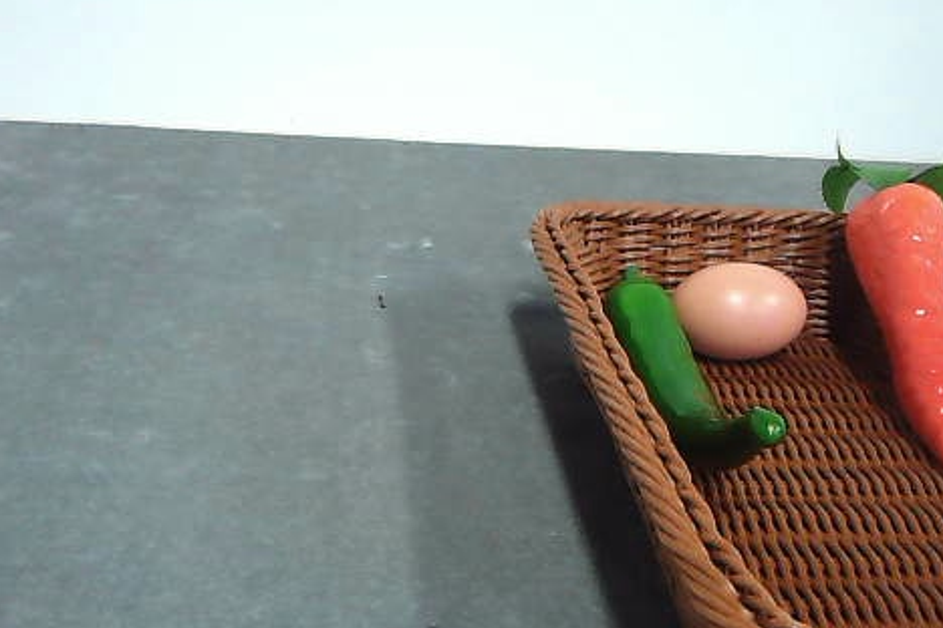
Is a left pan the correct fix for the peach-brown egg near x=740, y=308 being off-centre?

no

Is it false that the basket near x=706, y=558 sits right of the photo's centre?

no

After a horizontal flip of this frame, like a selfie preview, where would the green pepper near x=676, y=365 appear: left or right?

left

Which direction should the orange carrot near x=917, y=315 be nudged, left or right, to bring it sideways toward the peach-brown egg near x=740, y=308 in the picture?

left

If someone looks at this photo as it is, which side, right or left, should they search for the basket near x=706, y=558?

right

